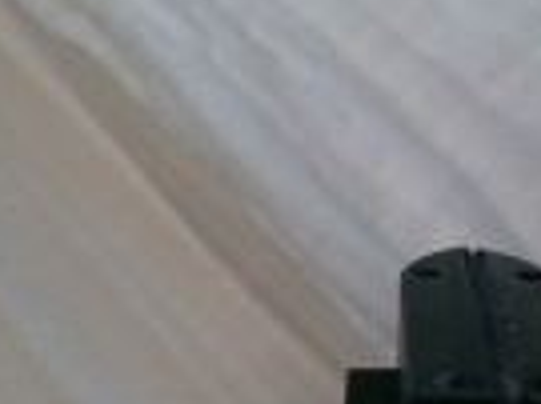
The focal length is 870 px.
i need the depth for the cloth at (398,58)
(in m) The depth is 0.145 m.
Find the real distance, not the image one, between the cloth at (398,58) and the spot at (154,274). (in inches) approx 2.1 in
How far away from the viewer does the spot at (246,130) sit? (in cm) Close to 14.3 cm.
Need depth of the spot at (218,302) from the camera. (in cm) About 12.8 cm.
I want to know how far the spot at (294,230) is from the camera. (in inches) Estimated at 5.2 in.
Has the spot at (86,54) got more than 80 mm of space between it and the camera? Yes.
